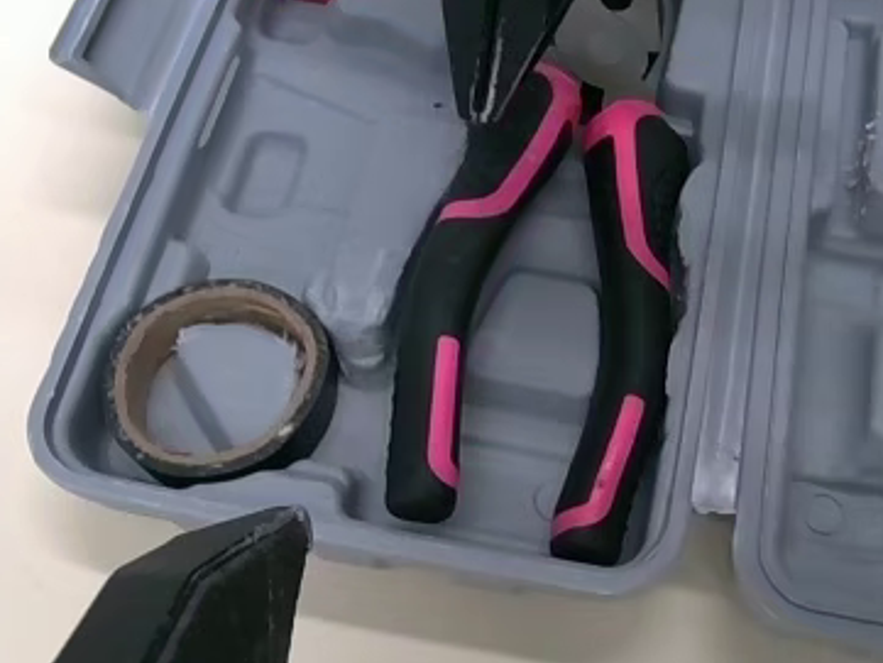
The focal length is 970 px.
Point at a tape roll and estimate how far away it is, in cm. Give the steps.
Position in the image: (218, 302)
Endpoints: (106, 402), (334, 357)
Size in pixels = √((334 - 106)² + (402 - 357)²) = 232 px
Real size ≈ 4.2 cm
Depth = focal length · real size / size in pixels = 970 · 4.2 / 232 = 17.6 cm
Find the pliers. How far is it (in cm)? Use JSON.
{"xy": [637, 155], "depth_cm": 19.4}
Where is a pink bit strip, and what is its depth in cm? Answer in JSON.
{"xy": [588, 514], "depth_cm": 16.6}
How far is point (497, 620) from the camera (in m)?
0.179
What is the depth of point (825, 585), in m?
0.167
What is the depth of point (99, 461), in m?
0.175
